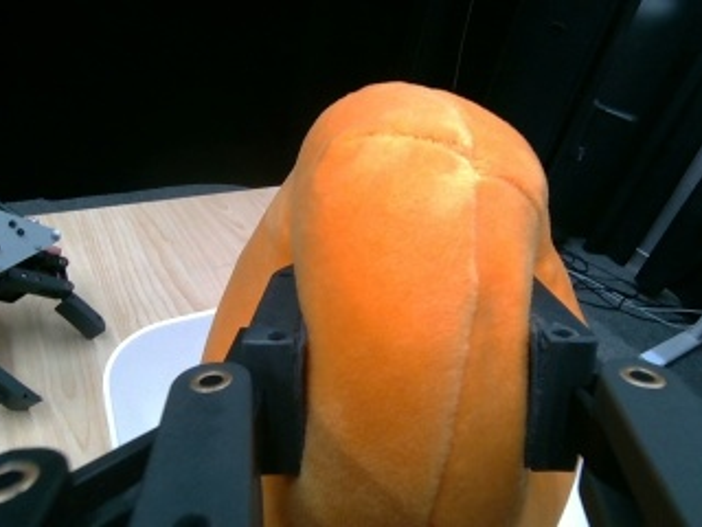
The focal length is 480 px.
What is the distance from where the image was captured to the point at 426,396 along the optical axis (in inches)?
2.68

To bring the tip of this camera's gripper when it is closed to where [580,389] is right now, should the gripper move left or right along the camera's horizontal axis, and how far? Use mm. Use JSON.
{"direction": "right", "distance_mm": 25}

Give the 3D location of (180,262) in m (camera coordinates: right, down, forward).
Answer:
(-0.184, -0.001, 0.519)

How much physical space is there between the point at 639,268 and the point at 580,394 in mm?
2390

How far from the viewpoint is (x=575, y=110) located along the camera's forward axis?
1.515m

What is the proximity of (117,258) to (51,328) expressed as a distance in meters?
0.110

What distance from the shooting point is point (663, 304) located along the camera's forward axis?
1.942m

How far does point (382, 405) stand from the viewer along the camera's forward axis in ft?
0.225

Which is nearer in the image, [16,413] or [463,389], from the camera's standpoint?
[463,389]

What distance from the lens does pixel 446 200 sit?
0.239ft

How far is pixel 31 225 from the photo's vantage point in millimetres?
327

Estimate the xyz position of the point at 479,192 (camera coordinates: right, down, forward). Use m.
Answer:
(0.020, -0.011, 0.074)

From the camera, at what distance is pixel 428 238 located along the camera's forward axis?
0.071 m

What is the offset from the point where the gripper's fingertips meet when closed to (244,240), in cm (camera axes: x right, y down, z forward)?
(-13.9, -3.6, 46.5)

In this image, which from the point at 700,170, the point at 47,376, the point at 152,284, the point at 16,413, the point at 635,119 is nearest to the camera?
the point at 16,413

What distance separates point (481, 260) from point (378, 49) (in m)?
1.394

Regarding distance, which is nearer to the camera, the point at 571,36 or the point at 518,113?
the point at 571,36

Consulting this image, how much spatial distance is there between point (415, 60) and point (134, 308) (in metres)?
1.243

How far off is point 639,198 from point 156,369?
2.241 meters

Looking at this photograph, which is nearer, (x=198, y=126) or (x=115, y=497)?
(x=115, y=497)

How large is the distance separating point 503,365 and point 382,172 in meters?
0.035

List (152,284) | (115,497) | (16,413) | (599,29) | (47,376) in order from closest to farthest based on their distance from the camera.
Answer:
(115,497), (16,413), (47,376), (152,284), (599,29)

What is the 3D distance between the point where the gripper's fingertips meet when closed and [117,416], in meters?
0.162

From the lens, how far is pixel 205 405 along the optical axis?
0.063m

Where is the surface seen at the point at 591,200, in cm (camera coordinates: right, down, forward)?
(99.0, -25.8, 194.1)

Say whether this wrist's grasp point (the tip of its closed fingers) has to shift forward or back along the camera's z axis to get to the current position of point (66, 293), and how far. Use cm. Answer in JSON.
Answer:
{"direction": "forward", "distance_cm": 27.7}

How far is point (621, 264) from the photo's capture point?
2.145 metres
